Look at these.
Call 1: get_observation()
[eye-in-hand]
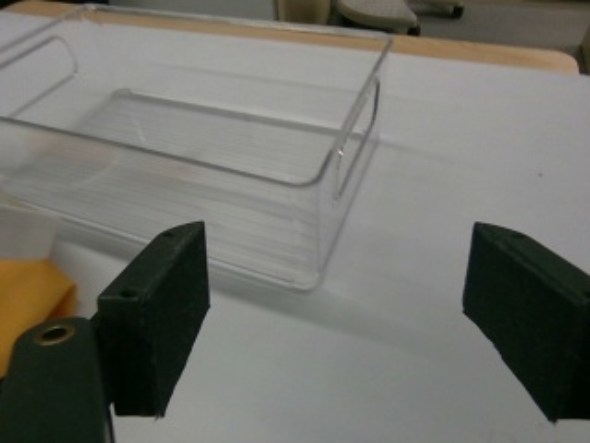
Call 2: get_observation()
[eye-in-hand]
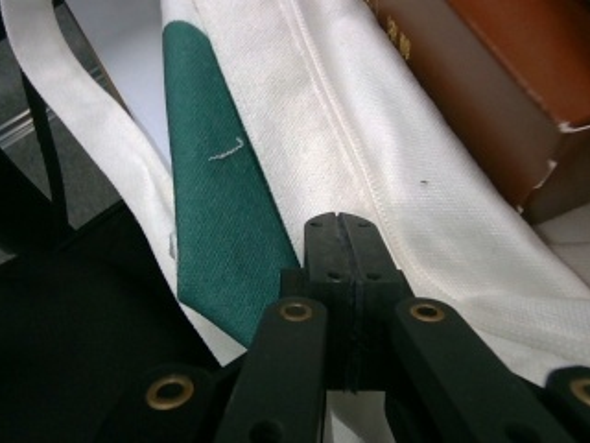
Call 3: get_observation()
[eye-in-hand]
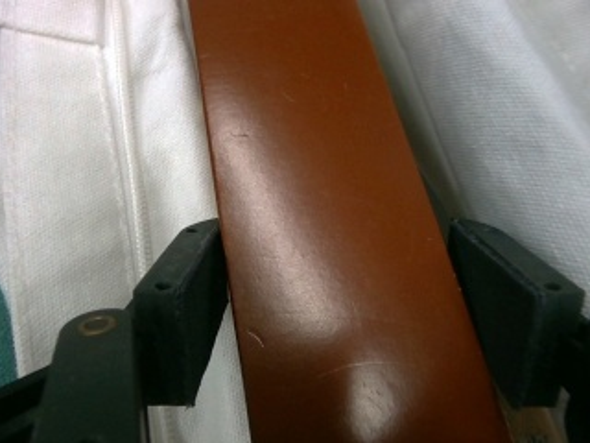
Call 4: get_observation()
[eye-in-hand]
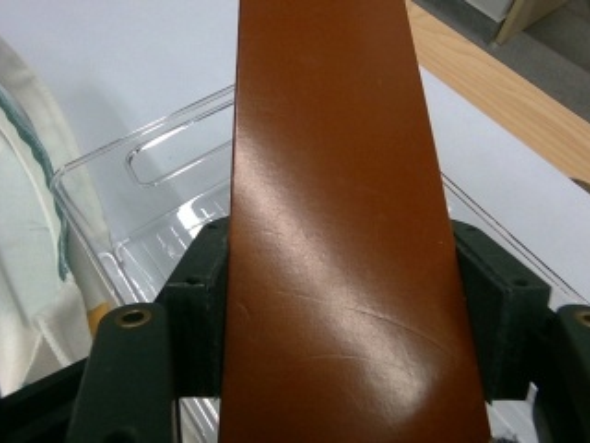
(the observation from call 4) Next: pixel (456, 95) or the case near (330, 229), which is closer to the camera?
The case near (330, 229).
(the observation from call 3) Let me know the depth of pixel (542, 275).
Approximately 67 millimeters.
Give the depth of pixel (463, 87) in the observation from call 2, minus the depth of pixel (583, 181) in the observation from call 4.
-208 millimeters.
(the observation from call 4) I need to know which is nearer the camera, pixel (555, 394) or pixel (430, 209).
Pixel (555, 394).
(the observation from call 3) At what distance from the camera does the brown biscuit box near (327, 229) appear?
Approximately 82 millimeters.
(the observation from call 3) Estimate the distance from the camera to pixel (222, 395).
Approximately 92 millimeters.
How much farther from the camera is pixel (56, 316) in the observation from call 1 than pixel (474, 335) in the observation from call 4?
137 millimeters.
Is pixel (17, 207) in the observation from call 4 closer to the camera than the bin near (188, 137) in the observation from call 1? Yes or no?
Yes.
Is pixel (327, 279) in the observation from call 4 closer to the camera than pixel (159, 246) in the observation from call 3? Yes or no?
Yes.
